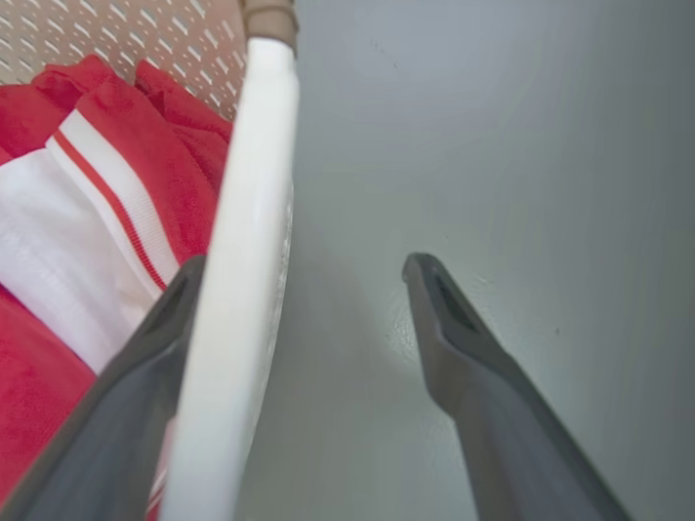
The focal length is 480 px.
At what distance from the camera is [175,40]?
164 millimetres

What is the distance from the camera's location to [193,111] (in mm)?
189

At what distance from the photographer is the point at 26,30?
167 millimetres

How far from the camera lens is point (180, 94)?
0.187 metres
